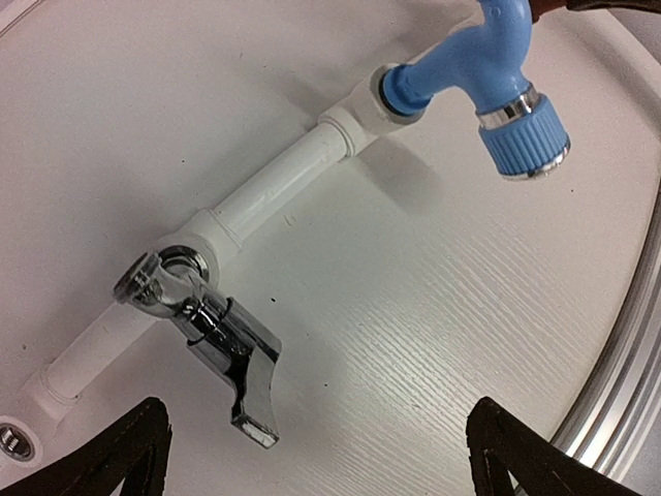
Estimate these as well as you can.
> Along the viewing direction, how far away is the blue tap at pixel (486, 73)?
12.2cm
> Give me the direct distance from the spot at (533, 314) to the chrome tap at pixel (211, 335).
21.0cm
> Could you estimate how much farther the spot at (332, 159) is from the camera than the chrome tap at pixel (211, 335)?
7.1cm
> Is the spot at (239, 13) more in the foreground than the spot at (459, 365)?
No
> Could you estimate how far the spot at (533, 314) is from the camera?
21.4cm
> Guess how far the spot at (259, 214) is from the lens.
20.2cm
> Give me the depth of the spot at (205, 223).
19.2cm
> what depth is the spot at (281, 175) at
20.2cm
